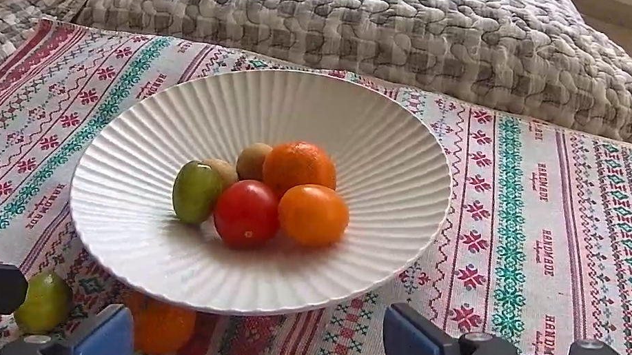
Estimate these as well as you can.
<question>Using clock directions with 12 straight ahead, is the grey quilted cover at pixel [466, 12] nearer 3 o'clock or 9 o'clock for someone in front of the camera facing it?</question>
<answer>9 o'clock</answer>
<question>To close the gap between the green fruit at pixel [198, 183] and the orange at pixel [313, 214] by moving only the orange at pixel [313, 214], which way should the arm slide it in the image, right or left?</question>
<answer>left</answer>
